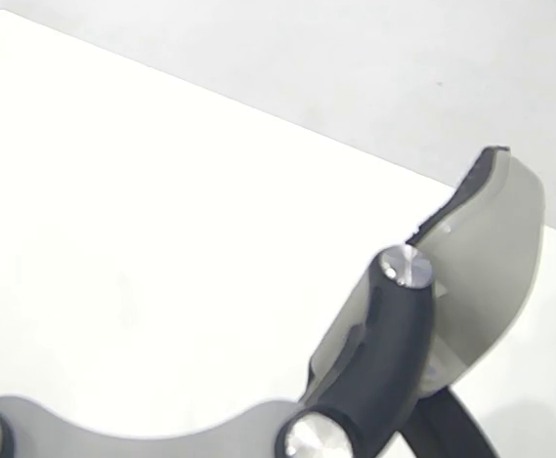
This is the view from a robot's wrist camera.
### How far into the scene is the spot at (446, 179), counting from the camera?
98.3cm

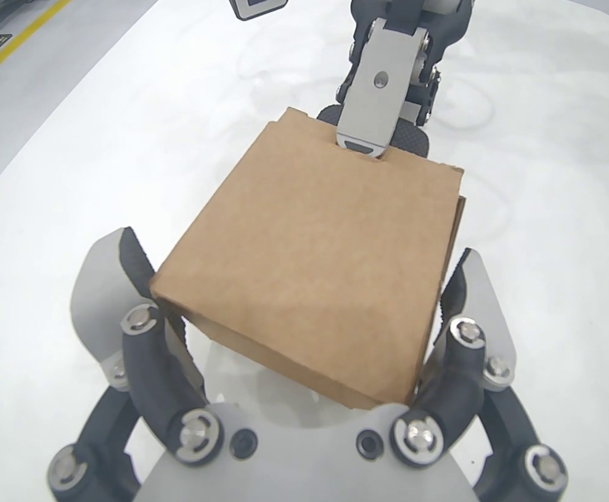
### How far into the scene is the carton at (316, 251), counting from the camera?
9.8cm

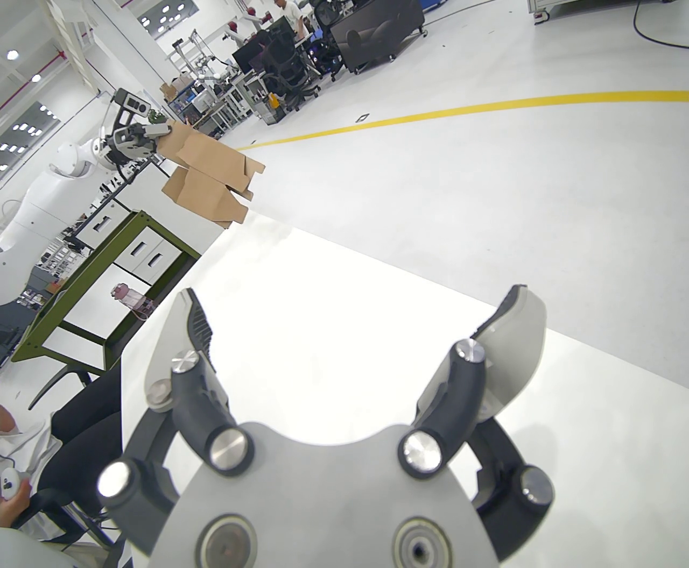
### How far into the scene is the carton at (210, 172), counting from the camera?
51.0cm

